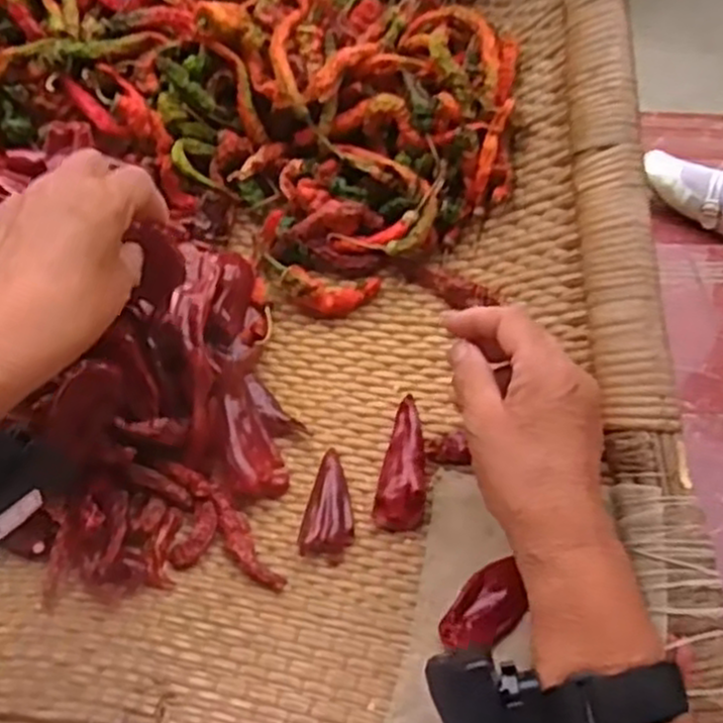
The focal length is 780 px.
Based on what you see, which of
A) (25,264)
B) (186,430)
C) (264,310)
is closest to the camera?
(25,264)

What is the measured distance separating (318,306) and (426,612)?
0.669 ft

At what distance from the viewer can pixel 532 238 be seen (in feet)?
1.69

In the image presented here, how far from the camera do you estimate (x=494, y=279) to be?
52.5cm

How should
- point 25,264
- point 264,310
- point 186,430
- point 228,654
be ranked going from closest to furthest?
1. point 25,264
2. point 228,654
3. point 186,430
4. point 264,310

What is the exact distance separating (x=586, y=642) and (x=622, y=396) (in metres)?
0.14

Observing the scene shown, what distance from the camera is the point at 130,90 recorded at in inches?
21.19

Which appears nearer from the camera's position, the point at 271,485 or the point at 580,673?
the point at 580,673

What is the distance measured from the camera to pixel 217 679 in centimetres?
38.9

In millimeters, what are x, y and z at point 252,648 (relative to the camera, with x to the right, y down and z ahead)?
(-56, 147, 403)

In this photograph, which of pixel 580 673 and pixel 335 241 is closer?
pixel 580 673

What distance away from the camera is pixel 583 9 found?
0.52 meters

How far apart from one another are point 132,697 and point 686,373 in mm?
895

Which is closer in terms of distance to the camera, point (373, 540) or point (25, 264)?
point (25, 264)

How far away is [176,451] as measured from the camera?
437 mm

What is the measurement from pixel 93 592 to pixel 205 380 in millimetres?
125

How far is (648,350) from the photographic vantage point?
1.428 feet

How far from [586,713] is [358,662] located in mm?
118

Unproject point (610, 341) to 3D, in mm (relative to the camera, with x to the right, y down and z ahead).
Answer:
(141, -11, 446)

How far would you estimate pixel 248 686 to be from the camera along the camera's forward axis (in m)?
0.39

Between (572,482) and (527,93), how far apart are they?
0.31 m

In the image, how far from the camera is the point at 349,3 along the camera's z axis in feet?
1.89

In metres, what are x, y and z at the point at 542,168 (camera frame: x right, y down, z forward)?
(0.122, -0.130, 0.523)
